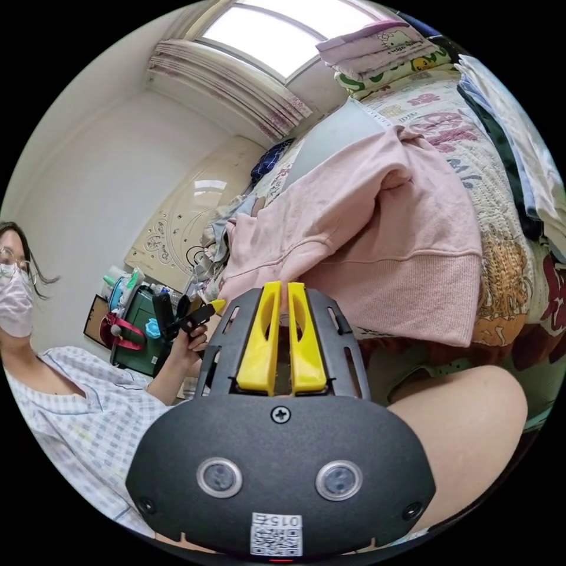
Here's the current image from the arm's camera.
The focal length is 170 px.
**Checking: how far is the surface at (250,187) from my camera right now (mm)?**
2250

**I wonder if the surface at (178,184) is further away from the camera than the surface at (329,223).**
Yes.

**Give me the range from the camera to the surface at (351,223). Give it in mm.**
288

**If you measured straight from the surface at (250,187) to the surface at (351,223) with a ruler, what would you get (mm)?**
2494

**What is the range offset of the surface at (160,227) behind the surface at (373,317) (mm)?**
1374

